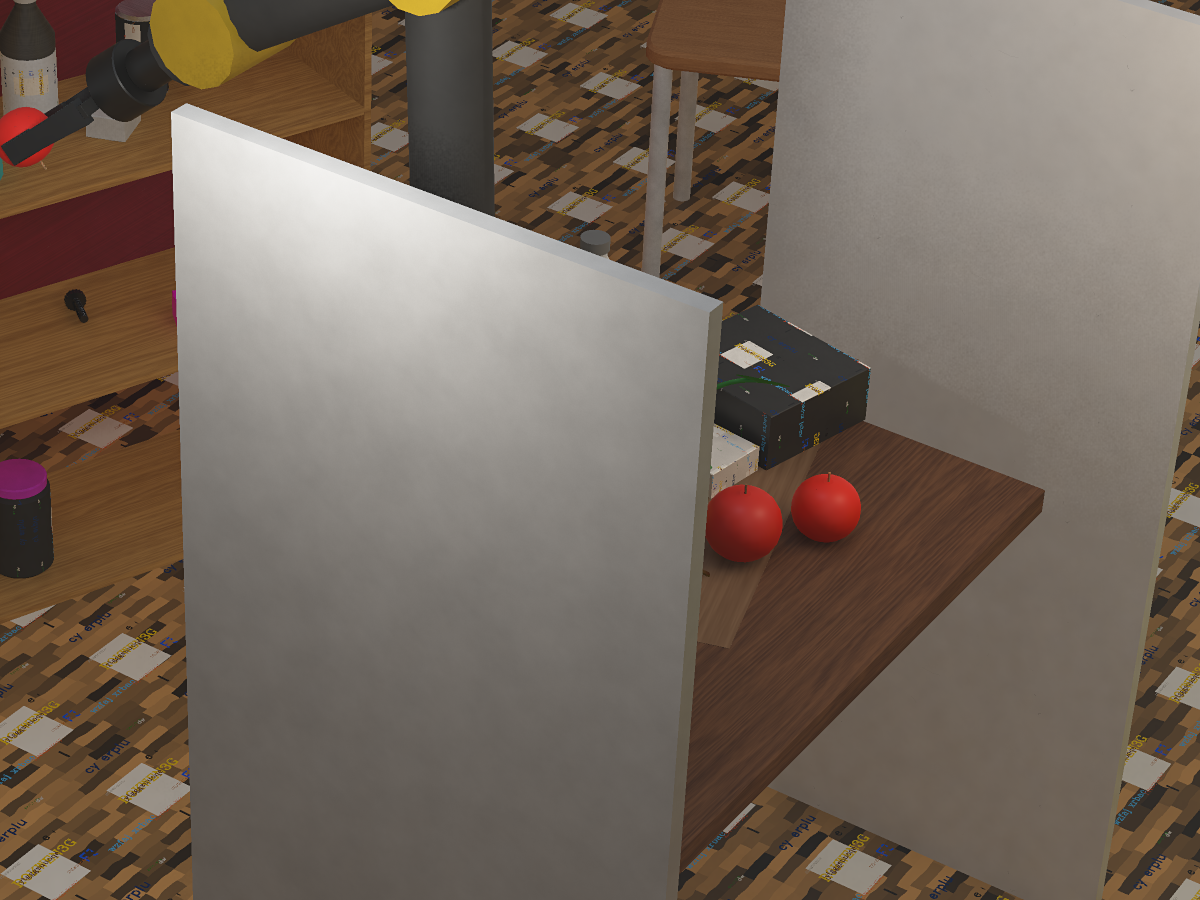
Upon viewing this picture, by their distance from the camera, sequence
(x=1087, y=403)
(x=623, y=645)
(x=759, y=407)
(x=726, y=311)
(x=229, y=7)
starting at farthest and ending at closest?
1. (x=726, y=311)
2. (x=1087, y=403)
3. (x=759, y=407)
4. (x=229, y=7)
5. (x=623, y=645)

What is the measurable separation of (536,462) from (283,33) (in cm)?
58.7

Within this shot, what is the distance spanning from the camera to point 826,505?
10.551 ft

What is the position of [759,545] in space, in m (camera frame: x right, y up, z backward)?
(0.152, -0.091, -3.185)

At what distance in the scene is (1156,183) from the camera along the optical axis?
3.492 m

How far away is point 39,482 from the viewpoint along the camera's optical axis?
14.526 ft

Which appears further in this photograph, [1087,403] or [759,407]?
[1087,403]

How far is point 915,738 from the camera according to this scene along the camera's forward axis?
13.234 ft

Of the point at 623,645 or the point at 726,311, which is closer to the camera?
the point at 623,645

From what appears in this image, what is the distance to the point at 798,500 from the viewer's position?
10.603 feet

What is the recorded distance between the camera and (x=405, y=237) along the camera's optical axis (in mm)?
2664

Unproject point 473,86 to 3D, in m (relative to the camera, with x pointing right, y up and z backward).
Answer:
(-0.111, 0.319, -2.936)

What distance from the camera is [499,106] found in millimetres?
5706

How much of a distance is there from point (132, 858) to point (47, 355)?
2.394 feet

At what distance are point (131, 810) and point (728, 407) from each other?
1142 mm

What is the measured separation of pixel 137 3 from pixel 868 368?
1357 mm

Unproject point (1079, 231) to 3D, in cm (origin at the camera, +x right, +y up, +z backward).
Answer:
(51.2, 23.3, -357.3)

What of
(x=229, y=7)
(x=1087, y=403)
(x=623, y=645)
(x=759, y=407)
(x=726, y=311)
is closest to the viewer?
(x=623, y=645)

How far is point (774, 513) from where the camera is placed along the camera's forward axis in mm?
3191

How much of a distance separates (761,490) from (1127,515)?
65.9 centimetres

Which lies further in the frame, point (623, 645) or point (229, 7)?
point (229, 7)

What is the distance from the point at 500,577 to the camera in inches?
109.39

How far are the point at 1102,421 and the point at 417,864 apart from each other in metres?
1.055
